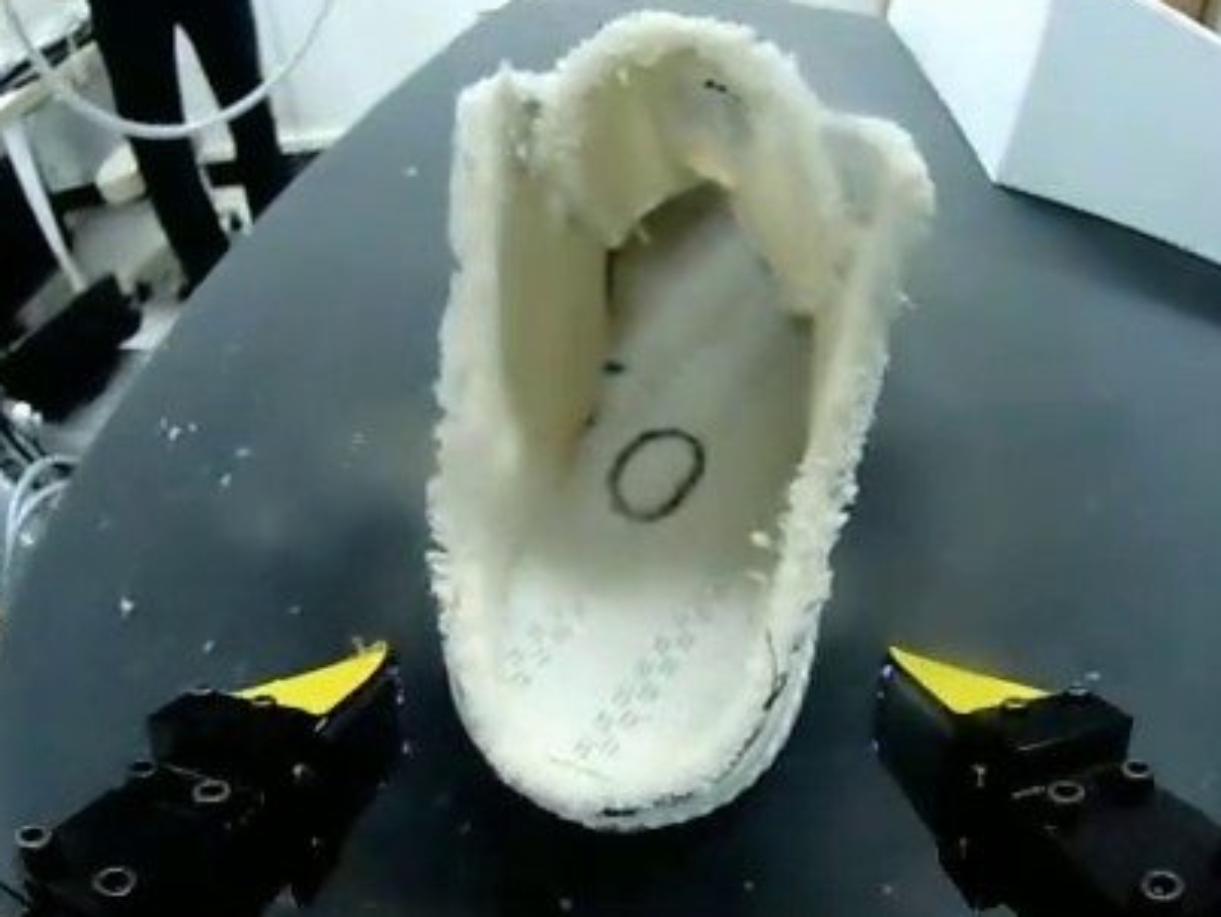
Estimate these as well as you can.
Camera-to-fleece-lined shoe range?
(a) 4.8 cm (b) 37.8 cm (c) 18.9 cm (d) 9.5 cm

(c)

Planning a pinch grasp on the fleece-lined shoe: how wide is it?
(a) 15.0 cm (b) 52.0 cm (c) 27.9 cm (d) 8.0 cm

(d)

